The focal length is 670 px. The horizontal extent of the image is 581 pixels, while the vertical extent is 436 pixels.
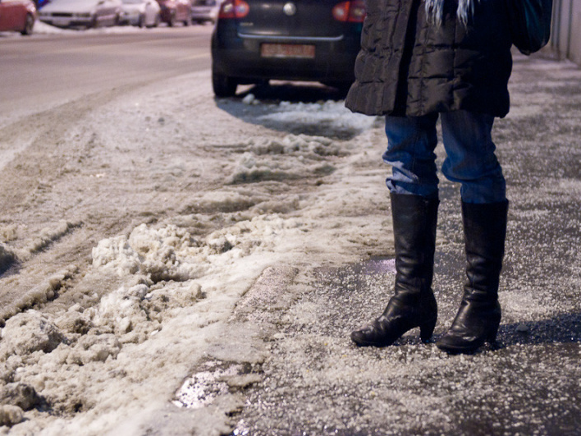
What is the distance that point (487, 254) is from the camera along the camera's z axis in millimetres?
2284

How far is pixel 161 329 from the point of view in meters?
2.51

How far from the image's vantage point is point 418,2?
215cm

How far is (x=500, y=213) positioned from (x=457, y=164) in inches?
8.9

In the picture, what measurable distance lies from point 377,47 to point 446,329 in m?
1.05

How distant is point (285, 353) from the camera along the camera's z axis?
2.27 m

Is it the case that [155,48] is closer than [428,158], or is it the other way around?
[428,158]

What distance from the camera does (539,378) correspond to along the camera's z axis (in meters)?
2.08

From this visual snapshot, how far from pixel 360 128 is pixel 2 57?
8.38m

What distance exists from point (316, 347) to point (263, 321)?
0.28 m

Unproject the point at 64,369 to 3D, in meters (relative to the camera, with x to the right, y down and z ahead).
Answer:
(-0.74, 0.50, 2.20)

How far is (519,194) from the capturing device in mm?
4263

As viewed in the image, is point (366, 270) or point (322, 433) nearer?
point (322, 433)

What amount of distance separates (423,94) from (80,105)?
6005mm

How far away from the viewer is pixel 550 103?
26.3 ft

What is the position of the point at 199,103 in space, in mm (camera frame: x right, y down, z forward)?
(-1067, -1330, 7803)

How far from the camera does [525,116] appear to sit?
716cm

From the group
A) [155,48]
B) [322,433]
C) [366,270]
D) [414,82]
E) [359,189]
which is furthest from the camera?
[155,48]

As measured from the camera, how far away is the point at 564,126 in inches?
256

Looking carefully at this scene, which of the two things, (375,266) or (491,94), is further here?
(375,266)

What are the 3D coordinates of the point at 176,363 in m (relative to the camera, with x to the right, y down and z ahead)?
(-0.38, 0.48, 2.19)

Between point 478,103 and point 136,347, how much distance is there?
1.42 meters

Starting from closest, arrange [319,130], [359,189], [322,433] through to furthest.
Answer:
[322,433]
[359,189]
[319,130]
